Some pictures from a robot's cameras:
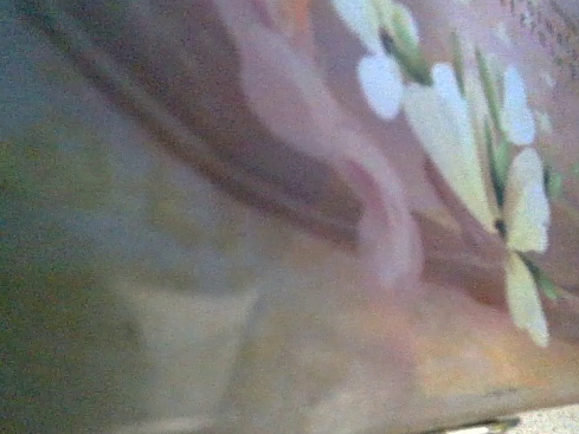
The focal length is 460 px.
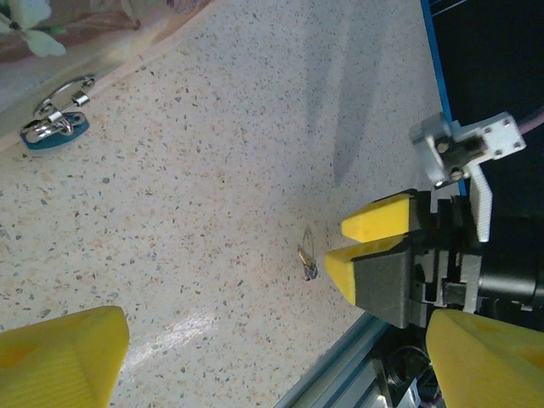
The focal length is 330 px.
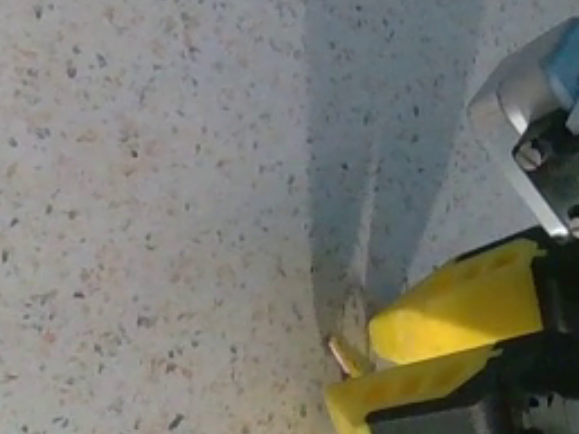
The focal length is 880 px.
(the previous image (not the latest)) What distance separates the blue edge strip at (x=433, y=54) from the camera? 564 millimeters
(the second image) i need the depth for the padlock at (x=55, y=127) 113 millimeters
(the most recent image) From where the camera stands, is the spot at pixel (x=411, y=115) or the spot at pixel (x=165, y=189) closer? the spot at pixel (x=165, y=189)
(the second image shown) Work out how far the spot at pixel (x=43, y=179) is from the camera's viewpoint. 159 millimeters
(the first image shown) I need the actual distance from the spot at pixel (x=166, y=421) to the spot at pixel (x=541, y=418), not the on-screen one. 278 millimeters
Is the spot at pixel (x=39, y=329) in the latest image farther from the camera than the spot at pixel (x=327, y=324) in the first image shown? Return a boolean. true
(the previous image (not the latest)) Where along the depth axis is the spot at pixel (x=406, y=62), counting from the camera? 463 millimeters
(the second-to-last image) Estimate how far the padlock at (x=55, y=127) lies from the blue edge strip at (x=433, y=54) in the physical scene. 617 millimeters
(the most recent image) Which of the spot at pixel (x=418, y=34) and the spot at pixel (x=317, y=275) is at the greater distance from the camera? the spot at pixel (x=418, y=34)
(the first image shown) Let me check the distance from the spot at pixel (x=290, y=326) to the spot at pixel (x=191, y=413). 13 millimeters
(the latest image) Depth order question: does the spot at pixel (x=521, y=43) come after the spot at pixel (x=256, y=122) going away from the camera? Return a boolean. true
